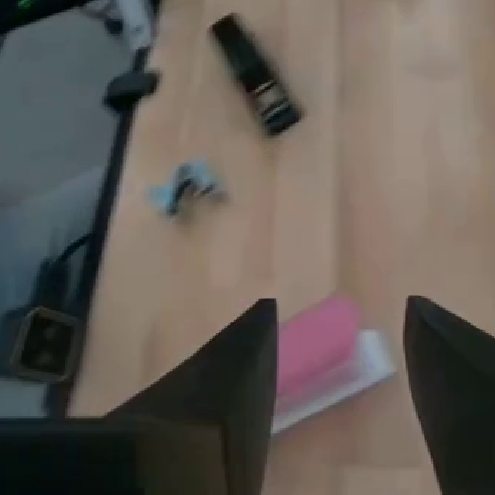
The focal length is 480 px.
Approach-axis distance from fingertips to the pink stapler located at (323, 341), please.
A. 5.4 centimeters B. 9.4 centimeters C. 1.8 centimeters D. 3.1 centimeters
B
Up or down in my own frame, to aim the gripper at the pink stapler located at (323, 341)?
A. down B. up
A
